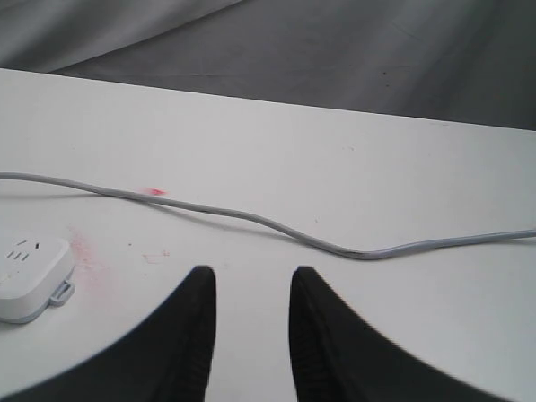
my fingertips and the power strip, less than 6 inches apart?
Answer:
no
